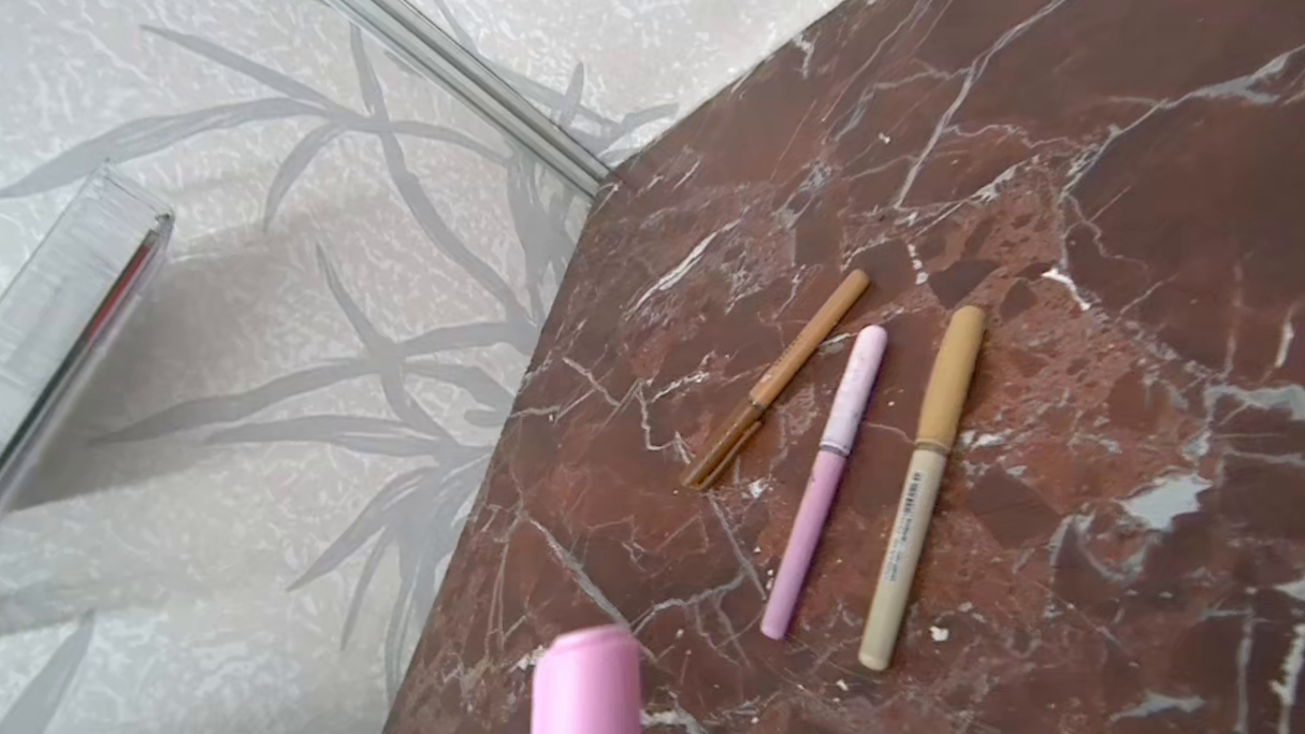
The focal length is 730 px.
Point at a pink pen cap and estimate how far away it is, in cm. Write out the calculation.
Pixel: (852, 398)
Edge pixels: (771, 637), (875, 325)
Size in pixels = sqrt((875 - 771)^2 + (637 - 325)^2) = 329 px
Real size: about 14.0 cm
Depth = focal length * real size / size in pixels = 730 * 14.0 / 329 = 31.1 cm
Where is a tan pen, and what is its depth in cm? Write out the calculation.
Pixel: (966, 326)
Edge pixels: (871, 670), (969, 305)
Size in pixels = sqrt((969 - 871)^2 + (670 - 305)^2) = 378 px
Real size: about 14.2 cm
Depth = focal length * real size / size in pixels = 730 * 14.2 / 378 = 27.4 cm
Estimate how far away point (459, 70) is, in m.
0.757
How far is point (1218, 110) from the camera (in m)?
0.256
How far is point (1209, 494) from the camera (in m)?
0.208
